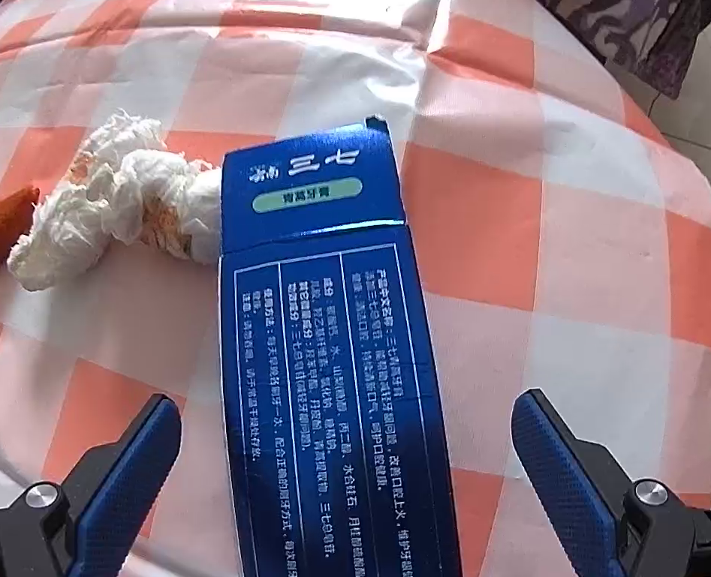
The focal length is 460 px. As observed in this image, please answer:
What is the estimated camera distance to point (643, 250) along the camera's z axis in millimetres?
157

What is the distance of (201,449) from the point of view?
148 mm

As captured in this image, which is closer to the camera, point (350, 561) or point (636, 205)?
point (350, 561)

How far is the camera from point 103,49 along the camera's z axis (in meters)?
0.220

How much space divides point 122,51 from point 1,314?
0.523ft

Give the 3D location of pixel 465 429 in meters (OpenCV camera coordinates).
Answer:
(0.036, 0.046, 0.143)

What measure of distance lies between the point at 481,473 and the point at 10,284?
0.224 metres

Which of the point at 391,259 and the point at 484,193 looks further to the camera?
the point at 484,193

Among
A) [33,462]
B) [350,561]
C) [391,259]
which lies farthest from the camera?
[33,462]

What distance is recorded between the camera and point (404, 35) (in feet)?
0.668

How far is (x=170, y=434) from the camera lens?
0.105m

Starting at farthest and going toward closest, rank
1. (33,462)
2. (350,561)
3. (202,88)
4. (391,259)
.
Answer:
(202,88), (33,462), (391,259), (350,561)

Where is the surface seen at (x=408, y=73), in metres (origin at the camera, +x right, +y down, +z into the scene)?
(0.024, -0.094, 0.187)

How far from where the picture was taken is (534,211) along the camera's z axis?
0.166 m

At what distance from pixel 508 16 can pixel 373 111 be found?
0.124 m

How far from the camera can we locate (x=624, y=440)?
134 mm

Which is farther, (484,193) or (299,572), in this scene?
(484,193)

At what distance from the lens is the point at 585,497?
0.073m

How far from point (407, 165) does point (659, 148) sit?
13.8 centimetres

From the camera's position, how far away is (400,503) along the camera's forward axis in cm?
10.1

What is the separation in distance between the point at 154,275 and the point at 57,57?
0.622 feet

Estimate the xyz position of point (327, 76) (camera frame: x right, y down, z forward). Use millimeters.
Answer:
(-12, -95, 191)

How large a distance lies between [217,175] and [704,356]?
0.193m
